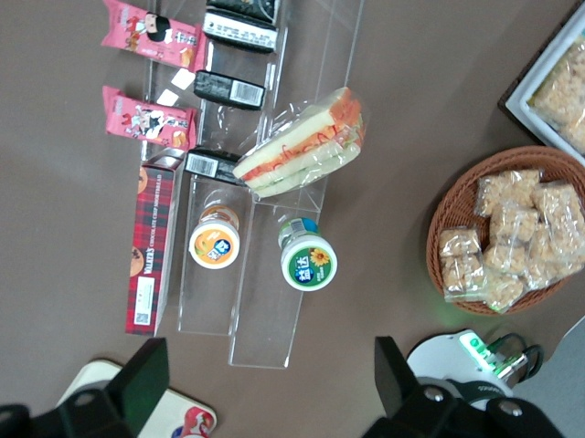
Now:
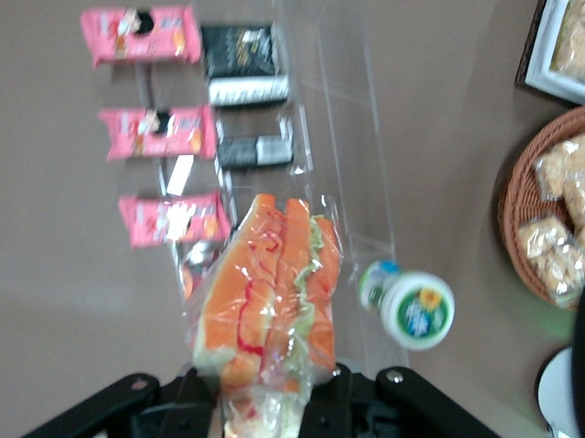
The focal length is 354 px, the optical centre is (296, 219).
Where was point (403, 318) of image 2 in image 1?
[294, 264]
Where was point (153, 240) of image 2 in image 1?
[125, 131]
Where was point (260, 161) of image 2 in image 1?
[232, 98]
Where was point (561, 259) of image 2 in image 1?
[464, 265]
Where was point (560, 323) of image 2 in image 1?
[449, 315]
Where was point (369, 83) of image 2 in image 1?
[368, 55]
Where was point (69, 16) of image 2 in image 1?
out of view
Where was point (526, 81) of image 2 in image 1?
[506, 105]
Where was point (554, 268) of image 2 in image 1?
[455, 270]
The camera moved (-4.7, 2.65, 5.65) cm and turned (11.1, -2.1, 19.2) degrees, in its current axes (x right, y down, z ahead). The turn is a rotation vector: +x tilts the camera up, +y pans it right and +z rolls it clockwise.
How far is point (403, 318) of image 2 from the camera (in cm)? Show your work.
Same point in image 1: (294, 264)
Lens distortion: small
Corrected for the turn = (294, 264) rotated by (-11.1, 2.1, -19.2) degrees = (334, 331)
Shift in x = 334 − 403 = -69 px
Pixels from centre = 334 − 296 = 38 px
Depth = (focal length × move right − pixels from centre × move ahead) / shift = (354 × (-4.7) − 38 × 5.65) / (-69) = (-1663.8 − 214.7) / (-69) = -1878.5 / (-69) = 27.2 cm
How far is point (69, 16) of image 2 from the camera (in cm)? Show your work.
Same point in image 1: out of view, so can't triangulate
Estimated depth ≈ 42.8 cm
